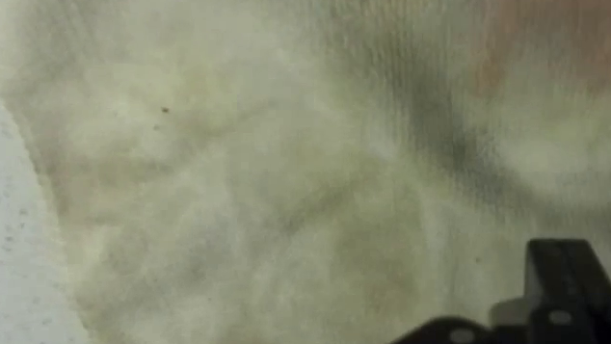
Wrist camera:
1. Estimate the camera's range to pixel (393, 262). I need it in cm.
Roughly 23.5 centimetres from the viewpoint.
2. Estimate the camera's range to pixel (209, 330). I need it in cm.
Roughly 27.1 centimetres from the viewpoint.
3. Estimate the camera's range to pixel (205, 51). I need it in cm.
Roughly 21.8 centimetres from the viewpoint.
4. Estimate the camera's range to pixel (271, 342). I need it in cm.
Roughly 26.7 centimetres from the viewpoint.
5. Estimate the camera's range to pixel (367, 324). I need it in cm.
Roughly 25.1 centimetres from the viewpoint.
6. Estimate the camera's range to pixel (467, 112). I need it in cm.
Roughly 20.3 centimetres from the viewpoint.
